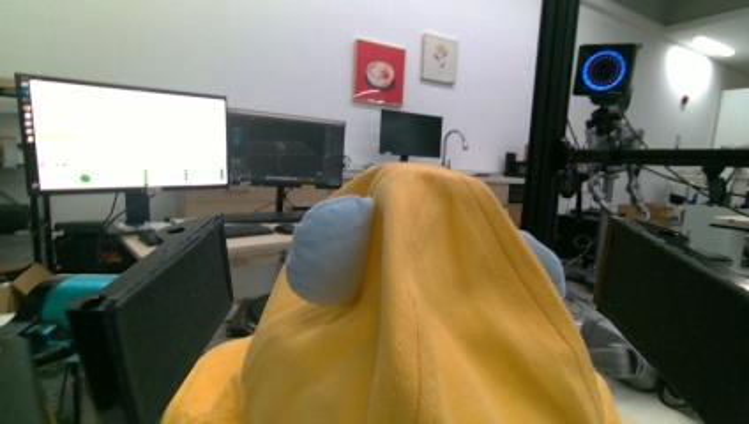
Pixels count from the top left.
length estimate for the blue ear at x=325, y=262: 36 millimetres
width (the blue ear at x=325, y=262): 25 millimetres
